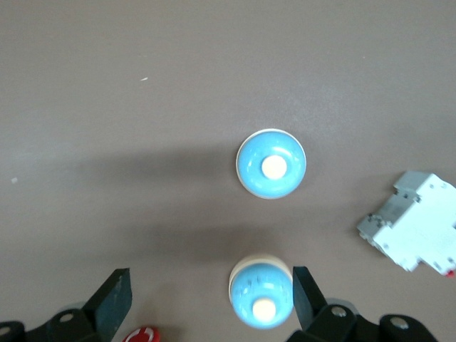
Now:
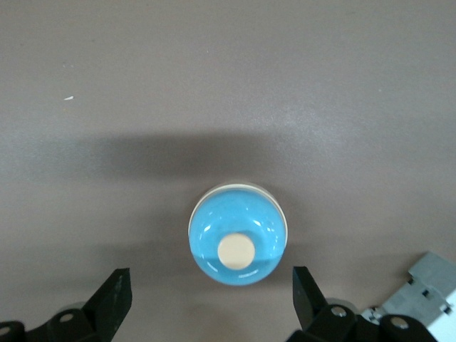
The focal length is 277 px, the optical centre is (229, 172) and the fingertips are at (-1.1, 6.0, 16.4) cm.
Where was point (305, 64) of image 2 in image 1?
[310, 43]
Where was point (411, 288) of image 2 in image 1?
[396, 197]
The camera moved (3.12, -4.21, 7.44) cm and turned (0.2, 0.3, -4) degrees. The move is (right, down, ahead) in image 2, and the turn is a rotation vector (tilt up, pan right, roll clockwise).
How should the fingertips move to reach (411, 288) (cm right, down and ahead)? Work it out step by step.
Match in image 1: (396, 197)
Lens distortion: small
With the camera's turn undone = (396, 197) rotated by (-0.2, -0.3, 4) degrees = (392, 209)
Shift in y = 209 − 288 = -79 px
Pixels from centre = 209 − 172 = 37 px
Depth = (focal length × move down − pixels from centre × move ahead) / shift = (277 × (-4.21) − 37 × 7.44) / (-79) = (-1166.17 − 275.28) / (-79) = -1441.45 / (-79) = 18.2 cm
Right of the camera ≈ 12.1 cm
Down from the camera ≈ 7.8 cm
From the fingertips = (right, down, depth) − fingertips = (12.1, 7.8, 18.2) − (-1.1, 6.0, 16.4) = (13.2, 1.8, 1.8) cm
Would closing now pinch that exact spot? no
